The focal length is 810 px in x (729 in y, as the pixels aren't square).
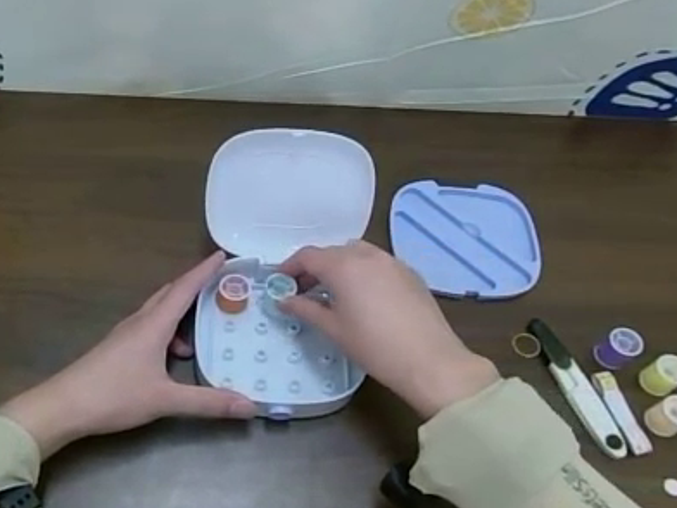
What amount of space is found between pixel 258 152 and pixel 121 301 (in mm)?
175

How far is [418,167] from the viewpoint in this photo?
719 mm

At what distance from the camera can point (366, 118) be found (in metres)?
0.754

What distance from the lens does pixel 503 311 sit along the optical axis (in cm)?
64.6

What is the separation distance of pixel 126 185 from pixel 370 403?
27.5cm

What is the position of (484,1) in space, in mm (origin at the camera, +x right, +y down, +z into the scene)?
(112, -214, 618)

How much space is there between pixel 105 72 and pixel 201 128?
10.3 centimetres

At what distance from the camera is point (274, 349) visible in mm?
594

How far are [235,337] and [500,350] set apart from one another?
19.3 centimetres

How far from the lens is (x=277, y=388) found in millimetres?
578

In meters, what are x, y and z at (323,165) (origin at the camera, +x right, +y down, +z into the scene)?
(-0.010, -0.068, 0.557)

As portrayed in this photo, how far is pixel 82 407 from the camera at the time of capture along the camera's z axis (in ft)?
1.575

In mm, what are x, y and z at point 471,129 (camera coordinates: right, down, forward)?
(123, -129, 768)

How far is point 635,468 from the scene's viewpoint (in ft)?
1.954

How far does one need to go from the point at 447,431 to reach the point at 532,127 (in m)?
0.415

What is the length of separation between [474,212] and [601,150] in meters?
0.179

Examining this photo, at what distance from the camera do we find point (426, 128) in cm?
76.1

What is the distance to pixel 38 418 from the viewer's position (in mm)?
465
